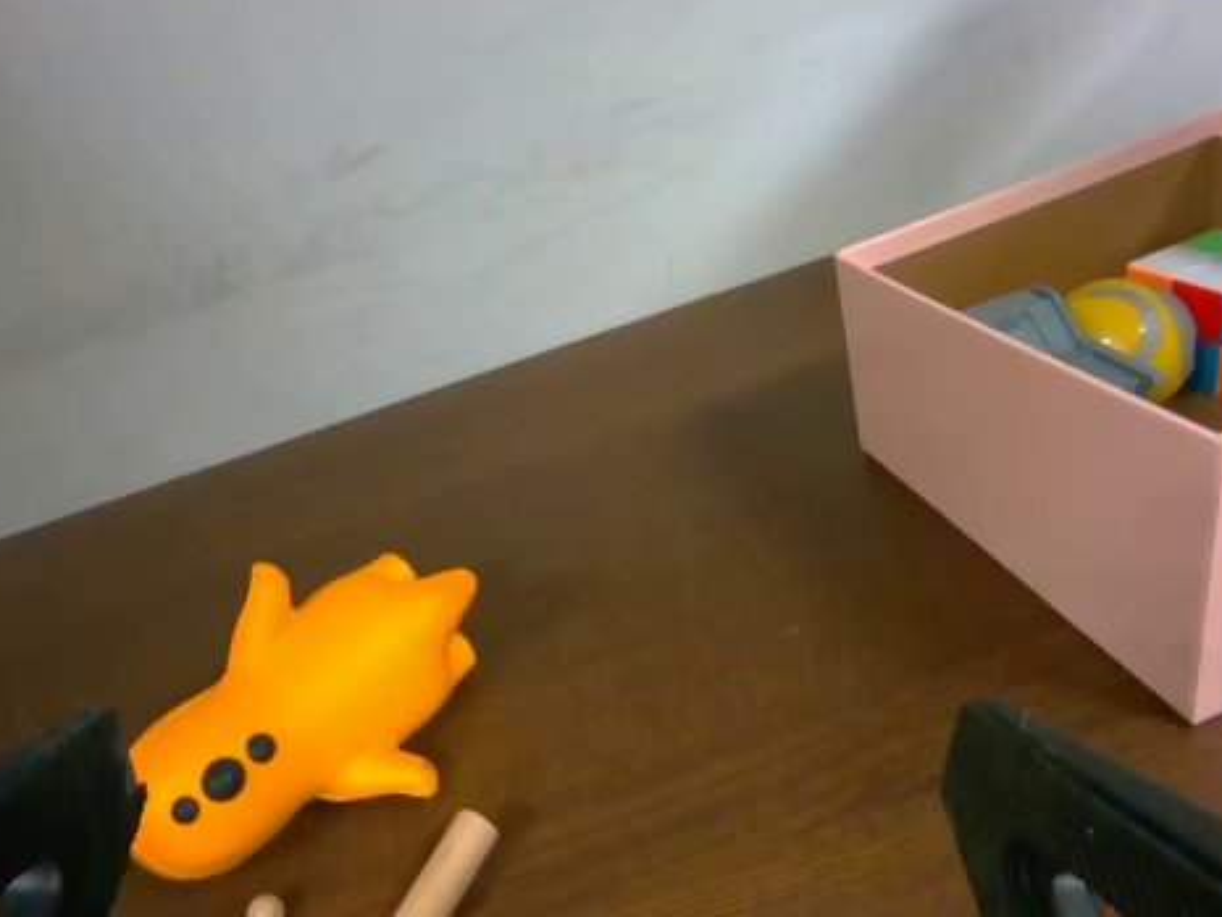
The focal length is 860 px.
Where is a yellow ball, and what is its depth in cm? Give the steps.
Position in the image: (1133, 316)
Endpoints: (1095, 282), (1190, 373)
Size in the image = √((1190 − 1095)² + (373 − 282)²) = 132 px
True size ≈ 5.1 cm
Depth = focal length × true size ÷ size in the image = 860 × 5.1 ÷ 132 = 33.2 cm
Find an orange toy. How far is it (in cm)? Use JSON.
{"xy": [345, 668], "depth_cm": 31.0}
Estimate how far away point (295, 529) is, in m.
0.522
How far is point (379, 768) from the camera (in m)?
0.312
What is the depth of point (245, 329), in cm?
60.2
